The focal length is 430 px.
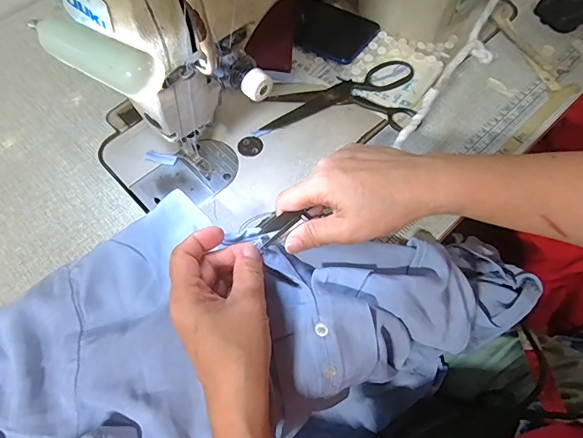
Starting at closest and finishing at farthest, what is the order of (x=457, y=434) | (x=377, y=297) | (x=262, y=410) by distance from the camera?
(x=262, y=410)
(x=377, y=297)
(x=457, y=434)

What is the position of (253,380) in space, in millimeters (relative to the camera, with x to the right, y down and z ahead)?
(-24, 100, 265)

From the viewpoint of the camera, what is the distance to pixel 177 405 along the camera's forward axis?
1.004 feet

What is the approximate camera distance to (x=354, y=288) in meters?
0.327

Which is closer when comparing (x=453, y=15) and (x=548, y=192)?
(x=548, y=192)

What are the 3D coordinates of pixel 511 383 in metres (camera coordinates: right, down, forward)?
(0.228, 0.171, 0.442)

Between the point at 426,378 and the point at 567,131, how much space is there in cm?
39.1

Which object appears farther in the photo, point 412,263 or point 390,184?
point 412,263

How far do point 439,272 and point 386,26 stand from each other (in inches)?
11.29

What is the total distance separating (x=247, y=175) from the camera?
0.405 m

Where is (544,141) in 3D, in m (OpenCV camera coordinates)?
(0.355, -0.109, 0.598)

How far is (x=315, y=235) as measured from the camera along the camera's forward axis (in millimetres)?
317

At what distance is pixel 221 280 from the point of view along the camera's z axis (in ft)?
1.061

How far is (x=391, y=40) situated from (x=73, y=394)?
45.4 centimetres

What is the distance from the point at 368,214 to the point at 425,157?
0.060 meters

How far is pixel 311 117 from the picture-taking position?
42.9 cm

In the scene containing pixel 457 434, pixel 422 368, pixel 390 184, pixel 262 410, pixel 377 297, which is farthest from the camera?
pixel 422 368

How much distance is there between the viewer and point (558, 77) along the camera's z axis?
453 mm

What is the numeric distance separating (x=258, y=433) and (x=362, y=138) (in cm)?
28.4

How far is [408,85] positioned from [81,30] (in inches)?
12.90

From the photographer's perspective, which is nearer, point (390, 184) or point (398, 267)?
point (390, 184)

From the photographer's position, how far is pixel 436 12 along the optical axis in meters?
0.447

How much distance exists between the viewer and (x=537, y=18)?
49.6 cm
